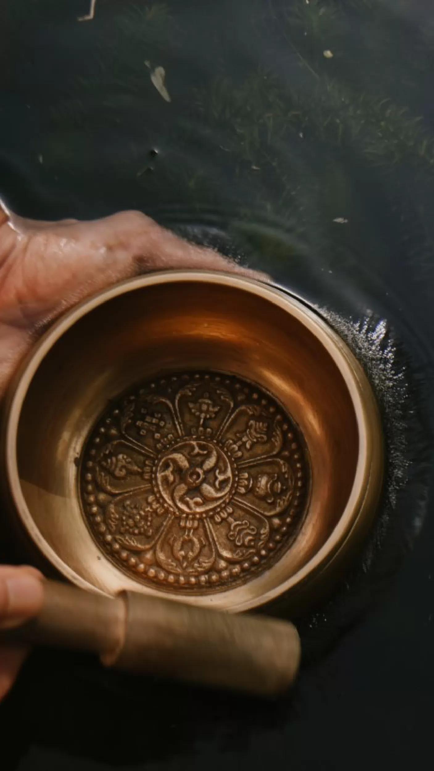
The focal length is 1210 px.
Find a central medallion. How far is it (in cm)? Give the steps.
Pixel: (195, 482)
Opposite edges: (81, 500), (307, 463)
Size in the image = sqrt((307 - 81)^2 + (500 - 463)^2) = 229 px
True size ≈ 7.5 cm
Distance = focal length * true size / size in the image = 1210 * 7.5 / 229 = 39.6 cm
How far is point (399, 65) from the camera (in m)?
0.428
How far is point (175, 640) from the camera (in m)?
0.322
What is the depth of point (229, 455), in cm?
40.0
